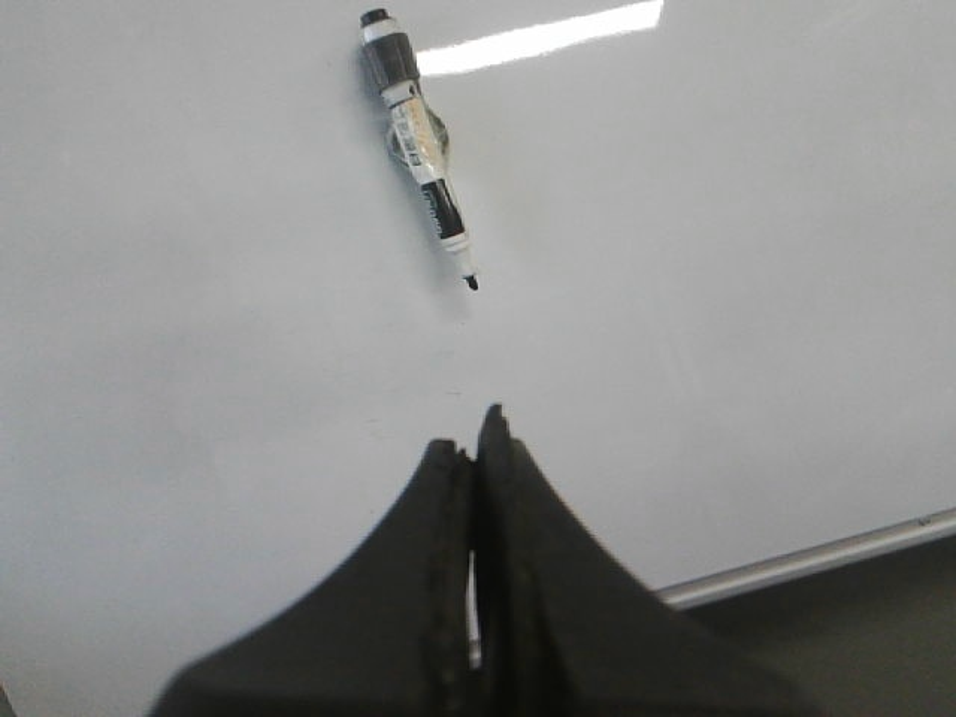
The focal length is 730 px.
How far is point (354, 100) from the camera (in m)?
0.365
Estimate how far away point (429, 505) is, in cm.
10.0
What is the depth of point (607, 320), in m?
0.407
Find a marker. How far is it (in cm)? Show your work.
Position in the image: (386, 45)
Edge pixels: (402, 158), (441, 143)
Apparent size = √((441 − 402)² + (158 − 143)²) = 42 px
Physical size ≈ 2.0 cm
Distance = focal length × physical size / apparent size = 730 × 2.0 / 42 = 34.8 cm
